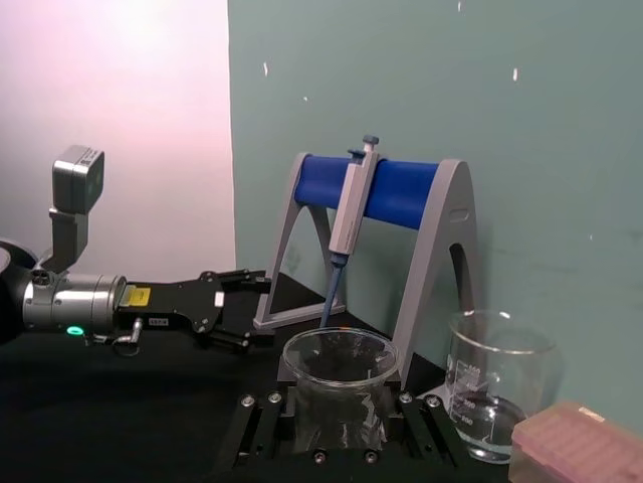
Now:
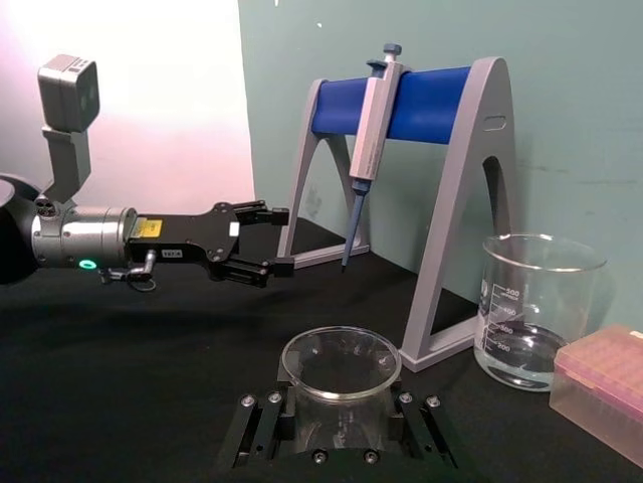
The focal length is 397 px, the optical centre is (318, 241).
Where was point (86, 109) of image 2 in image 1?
[92, 193]
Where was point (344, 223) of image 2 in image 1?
[322, 283]
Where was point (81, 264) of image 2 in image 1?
[69, 330]
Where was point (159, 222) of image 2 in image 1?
[147, 291]
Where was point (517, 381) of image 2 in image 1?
[480, 453]
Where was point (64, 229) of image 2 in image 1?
[56, 297]
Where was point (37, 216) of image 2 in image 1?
[31, 284]
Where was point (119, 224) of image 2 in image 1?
[109, 293]
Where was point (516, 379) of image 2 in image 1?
[479, 451]
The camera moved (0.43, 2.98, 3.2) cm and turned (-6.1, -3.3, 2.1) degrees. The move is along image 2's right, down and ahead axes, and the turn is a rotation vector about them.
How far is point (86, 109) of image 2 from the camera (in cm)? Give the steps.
Same point in image 1: (92, 193)
Lens distortion: small
With the camera's turn undone = (92, 193) rotated by (6.1, 3.3, -2.1) degrees = (115, 159)
Parallax in y = 159 - 109 = 50 px
Pixels from centre = 159 - 241 = -82 px
Depth = (focal length * move down - pixels from centre * move ahead) / parallax = (397 * 2.98 - (-82) * 3.2) / 50 = (1183.06 - (-262.4)) / 50 = 1445.46 / 50 = 28.9 cm
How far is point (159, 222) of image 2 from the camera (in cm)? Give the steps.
Same point in image 1: (147, 291)
Lens distortion: small
With the camera's turn undone = (147, 291) rotated by (6.1, 3.3, -2.1) degrees = (176, 253)
Parallax in y = 253 - 222 = 31 px
Pixels from centre = 253 - 241 = 12 px
Depth = (focal length * move down - pixels from centre * move ahead) / parallax = (397 * 2.98 - 12 * 3.2) / 31 = (1183.06 - 38.4) / 31 = 1144.66 / 31 = 36.9 cm
